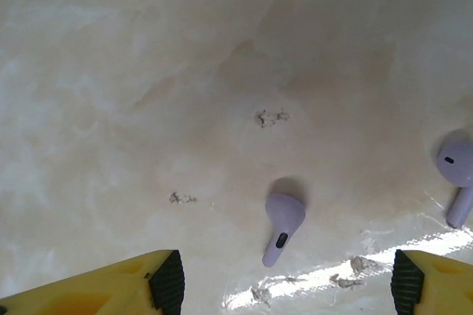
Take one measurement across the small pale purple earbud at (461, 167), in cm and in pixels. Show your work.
Real size ≈ 2.7 cm
Edge pixels: (457, 141), (470, 210)
Apparent size = √((470 - 457)² + (210 - 141)²) = 70 px
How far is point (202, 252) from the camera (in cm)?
16.2
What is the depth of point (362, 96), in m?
0.139
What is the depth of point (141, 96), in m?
0.155
